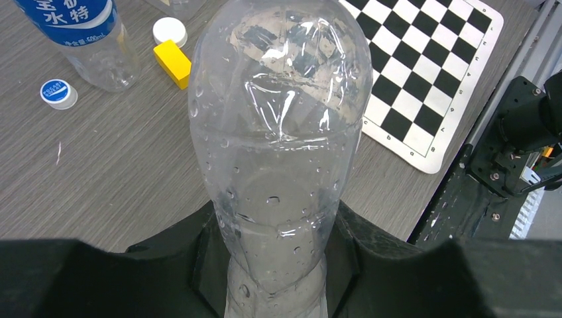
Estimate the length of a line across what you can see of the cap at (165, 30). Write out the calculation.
Physical size ≈ 4.1 cm
Edges: (152, 29), (187, 34)
Apparent size = √((187 - 152)² + (34 - 29)²) = 35 px
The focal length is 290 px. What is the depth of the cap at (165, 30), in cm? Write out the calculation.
Distance = focal length × physical size / apparent size = 290 × 4.1 / 35 = 34.0 cm
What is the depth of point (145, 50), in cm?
35.2
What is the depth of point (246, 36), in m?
0.070
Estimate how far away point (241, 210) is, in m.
0.078
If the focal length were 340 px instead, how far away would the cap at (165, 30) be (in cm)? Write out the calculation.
Distance = focal length × physical size / apparent size = 340 × 4.1 / 35 = 39.8 cm
